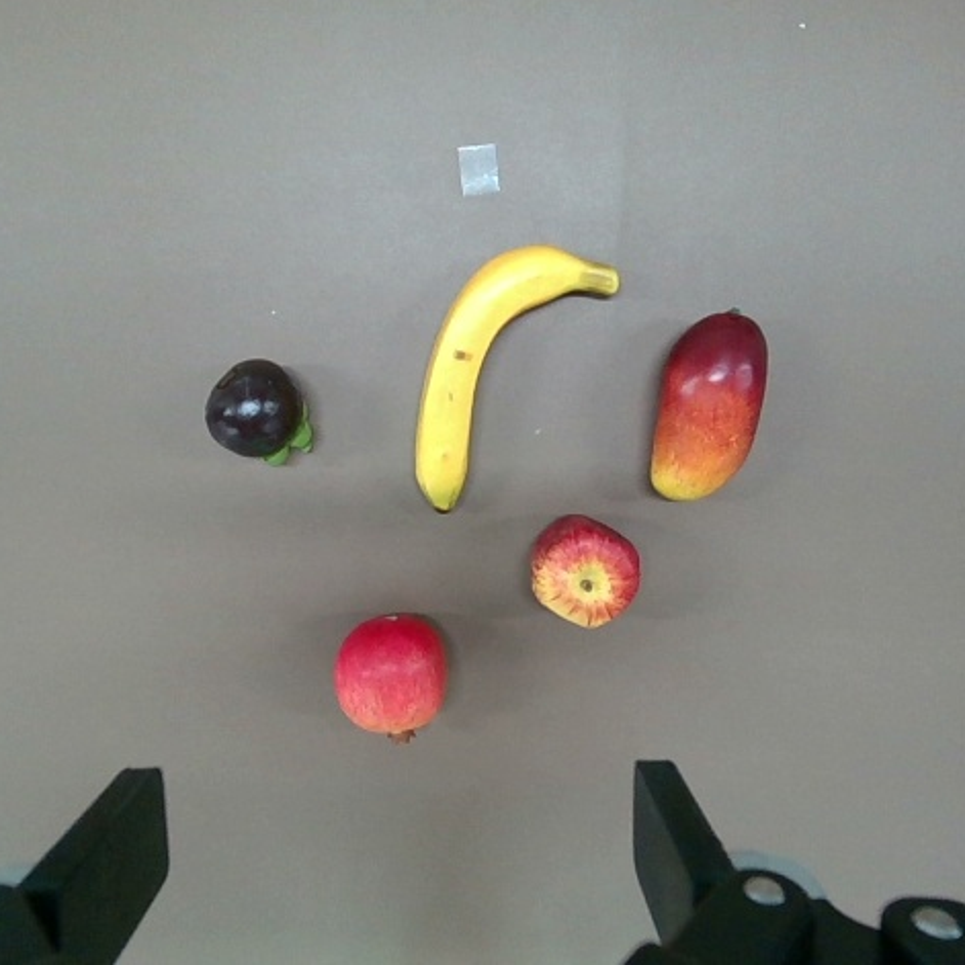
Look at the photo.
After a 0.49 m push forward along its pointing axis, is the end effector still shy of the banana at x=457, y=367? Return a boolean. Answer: false
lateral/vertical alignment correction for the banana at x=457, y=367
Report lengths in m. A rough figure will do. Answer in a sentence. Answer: The planar move that aligns the end effector with the banana at x=457, y=367 is 0.01 m right and 0.10 m up.
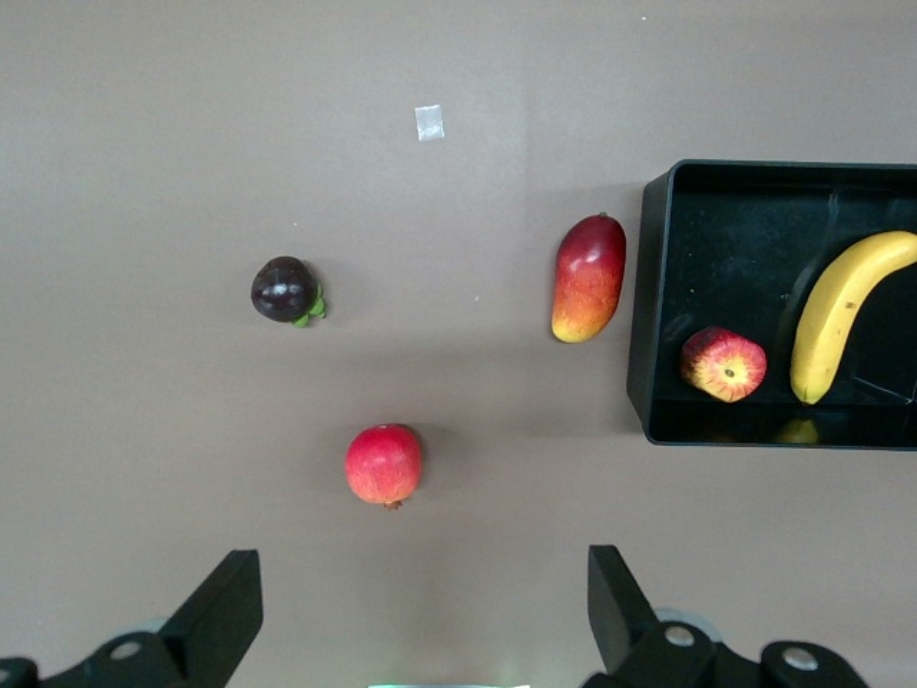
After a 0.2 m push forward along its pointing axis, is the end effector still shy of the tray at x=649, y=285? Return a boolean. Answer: true
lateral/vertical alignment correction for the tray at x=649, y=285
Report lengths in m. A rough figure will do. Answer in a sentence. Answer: The planar move that aligns the end effector with the tray at x=649, y=285 is 0.18 m right and 0.09 m up.
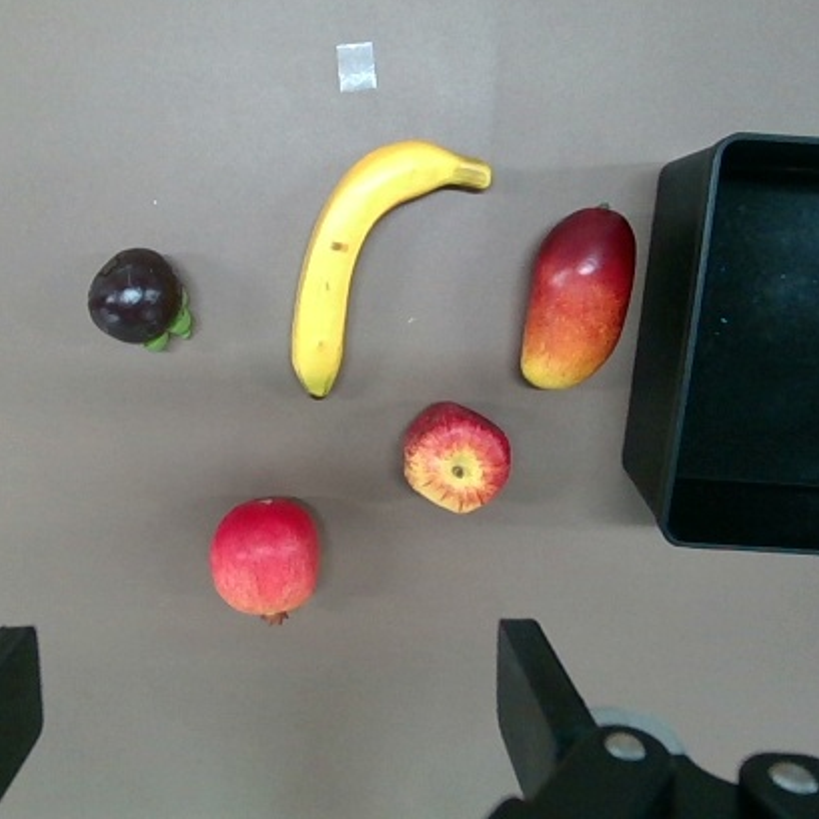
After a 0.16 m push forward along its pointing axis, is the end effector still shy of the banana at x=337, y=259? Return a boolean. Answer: true
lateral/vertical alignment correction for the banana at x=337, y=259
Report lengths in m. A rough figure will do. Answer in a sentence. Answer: The planar move that aligns the end effector with the banana at x=337, y=259 is 0.02 m right and 0.09 m up.
